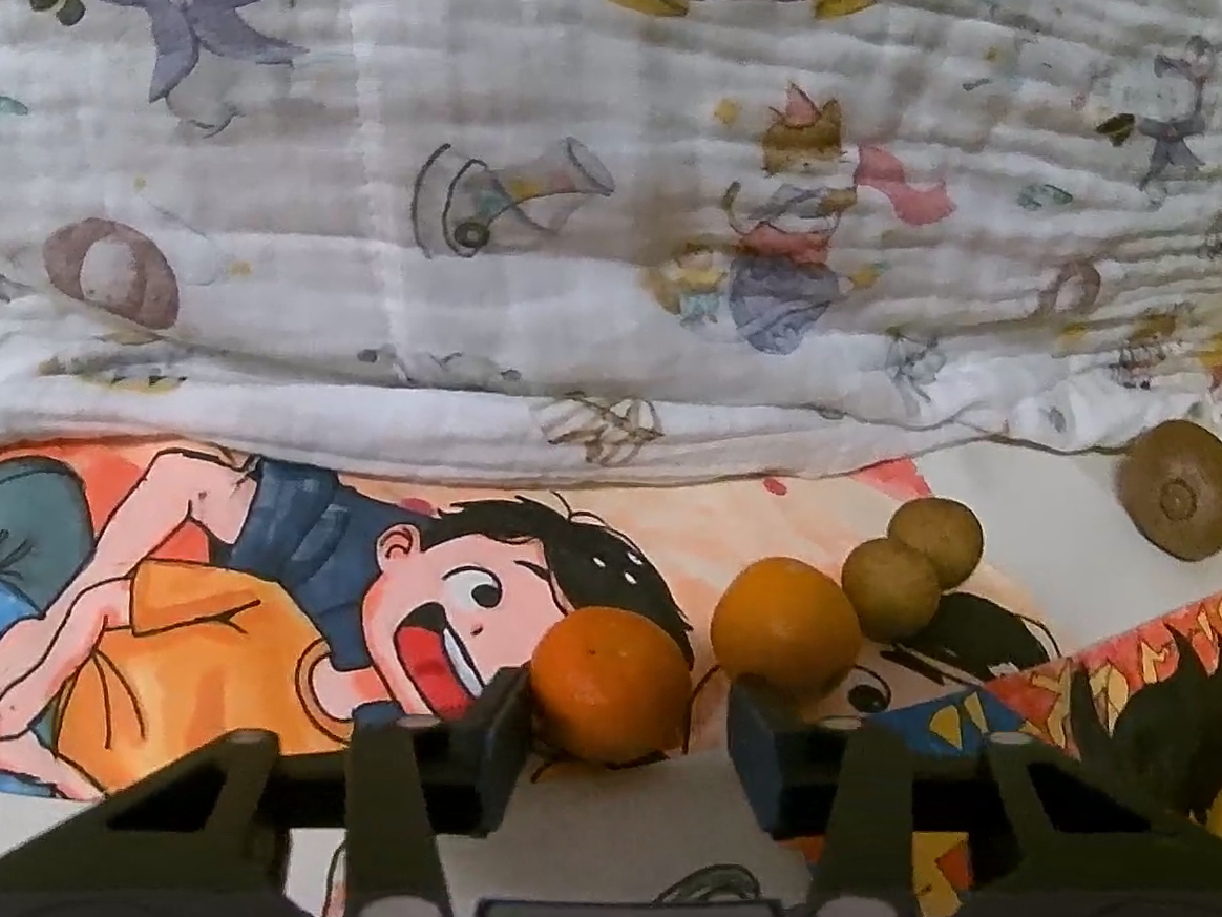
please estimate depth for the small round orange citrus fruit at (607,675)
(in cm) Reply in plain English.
The small round orange citrus fruit at (607,675) is at a depth of 15.3cm.

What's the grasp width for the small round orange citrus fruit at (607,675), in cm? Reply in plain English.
To fit around the small round orange citrus fruit at (607,675), the fingers should spread 3.4cm.

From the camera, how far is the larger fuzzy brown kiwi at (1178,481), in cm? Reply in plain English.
The larger fuzzy brown kiwi at (1178,481) has a depth from the camera of 23.8cm.

